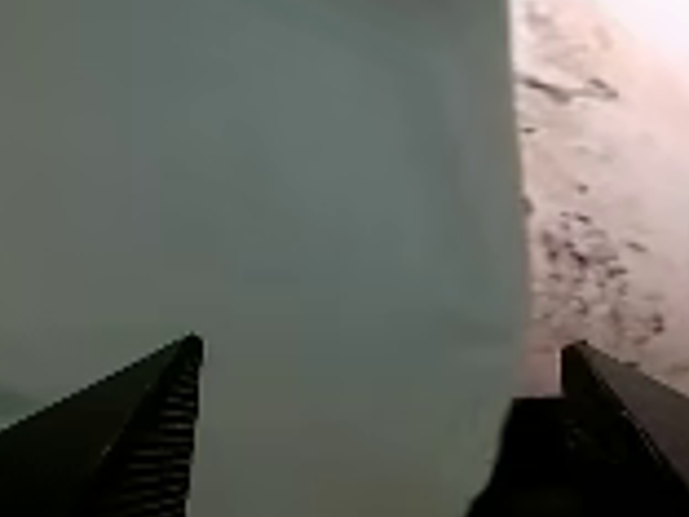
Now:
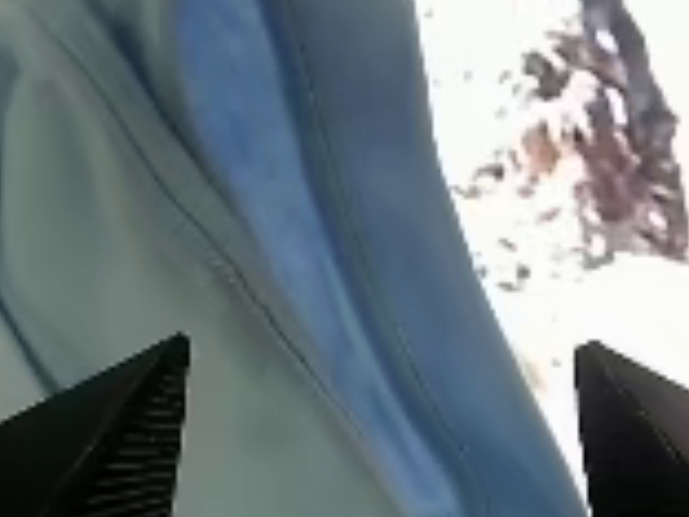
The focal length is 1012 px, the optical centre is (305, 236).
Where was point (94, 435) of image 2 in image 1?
on the gripper
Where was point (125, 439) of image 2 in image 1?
on the gripper
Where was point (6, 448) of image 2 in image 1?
on the gripper
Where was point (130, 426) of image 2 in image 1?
on the gripper
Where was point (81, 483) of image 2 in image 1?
on the gripper
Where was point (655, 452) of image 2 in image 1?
on the gripper
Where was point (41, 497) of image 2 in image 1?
on the gripper
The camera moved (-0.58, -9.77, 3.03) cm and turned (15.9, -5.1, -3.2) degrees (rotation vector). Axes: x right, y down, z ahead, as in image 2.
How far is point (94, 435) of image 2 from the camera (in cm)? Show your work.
Same point in image 1: it moves with the camera, so can't triangulate
Estimated depth ≈ 13.8 cm
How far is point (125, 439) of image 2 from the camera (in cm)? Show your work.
Same point in image 1: it moves with the camera, so can't triangulate
Estimated depth ≈ 14.8 cm
